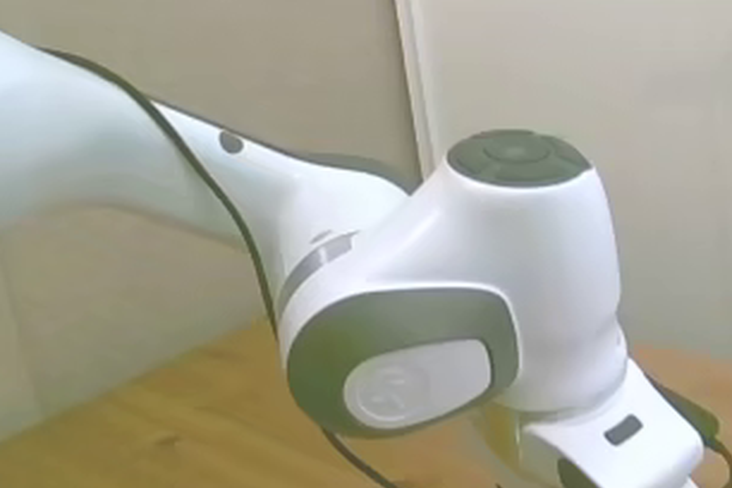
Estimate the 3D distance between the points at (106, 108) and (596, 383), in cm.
27.6
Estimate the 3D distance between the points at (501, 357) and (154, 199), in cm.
20.0
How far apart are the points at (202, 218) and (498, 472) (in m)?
0.25
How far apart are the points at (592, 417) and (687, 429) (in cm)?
5.0
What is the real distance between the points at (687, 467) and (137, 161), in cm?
31.9
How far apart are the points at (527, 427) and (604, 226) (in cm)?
11.7
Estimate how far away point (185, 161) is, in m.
0.49
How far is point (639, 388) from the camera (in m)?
0.51
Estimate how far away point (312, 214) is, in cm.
50.6
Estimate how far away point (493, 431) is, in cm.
51.4
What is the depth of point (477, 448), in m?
0.61
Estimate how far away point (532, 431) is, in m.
0.49
